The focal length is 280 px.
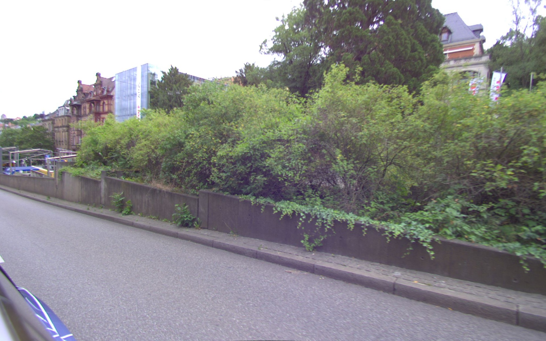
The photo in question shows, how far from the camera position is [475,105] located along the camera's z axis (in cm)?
464

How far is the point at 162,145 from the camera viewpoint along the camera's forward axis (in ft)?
31.0

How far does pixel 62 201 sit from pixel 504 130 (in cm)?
1679

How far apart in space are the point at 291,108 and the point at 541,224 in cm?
469

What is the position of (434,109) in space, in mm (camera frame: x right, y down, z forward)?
(3274, -1155, 5619)

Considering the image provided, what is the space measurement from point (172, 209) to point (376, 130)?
534cm

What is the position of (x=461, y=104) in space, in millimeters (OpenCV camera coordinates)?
(3436, -1119, 5043)

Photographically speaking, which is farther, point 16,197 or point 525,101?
point 16,197

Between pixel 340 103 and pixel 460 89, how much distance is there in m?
2.08

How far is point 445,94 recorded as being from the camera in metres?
5.18

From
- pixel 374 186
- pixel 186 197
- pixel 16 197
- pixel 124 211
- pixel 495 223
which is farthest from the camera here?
pixel 16 197

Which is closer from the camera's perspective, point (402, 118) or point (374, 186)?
point (402, 118)

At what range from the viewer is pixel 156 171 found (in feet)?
32.2

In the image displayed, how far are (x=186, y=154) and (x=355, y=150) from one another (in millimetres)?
4246

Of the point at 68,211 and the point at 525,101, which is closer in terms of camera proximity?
the point at 525,101

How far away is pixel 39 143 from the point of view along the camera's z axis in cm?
7946

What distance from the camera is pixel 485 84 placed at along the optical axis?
5.05 m

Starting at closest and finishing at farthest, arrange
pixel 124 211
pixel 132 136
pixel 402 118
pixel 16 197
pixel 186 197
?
pixel 402 118 < pixel 186 197 < pixel 124 211 < pixel 132 136 < pixel 16 197

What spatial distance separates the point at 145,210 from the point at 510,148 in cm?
864

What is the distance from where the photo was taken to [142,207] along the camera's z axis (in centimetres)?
862

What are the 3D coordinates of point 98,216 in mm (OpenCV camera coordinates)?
(-5844, 1584, 9715)

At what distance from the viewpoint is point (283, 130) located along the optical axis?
245 inches

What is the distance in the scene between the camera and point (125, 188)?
9.44 metres
